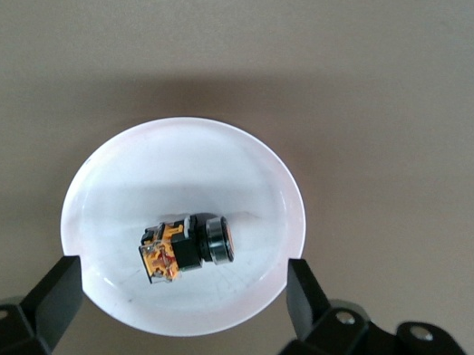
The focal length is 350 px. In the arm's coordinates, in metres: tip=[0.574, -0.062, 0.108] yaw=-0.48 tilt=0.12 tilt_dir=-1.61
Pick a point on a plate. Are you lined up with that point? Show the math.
Plate: at (167, 169)
Spot straight below the gripper: (187, 183)
Error right in the image ≈ -0.015 m
Error up in the image ≈ 0.012 m
Image right, in the arm's axes = (cos(yaw), sin(yaw)) = (cos(-0.48), sin(-0.48)) = (0.887, -0.462)
Image up, in the arm's axes = (-sin(yaw), cos(yaw)) = (0.462, 0.887)
Move = error right × image right + error up × image up = -0.015 × (0.887, -0.462) + 0.012 × (0.462, 0.887) = (-0.008, 0.018) m
Target = tip + move = (0.574, -0.062) + (-0.008, 0.018) = (0.566, -0.044) m
Distance to move = √((-0.008)² + 0.018²) = 0.01970 m
Lined up (within 0.02 m)? 0.01970 < 0.02, so yes
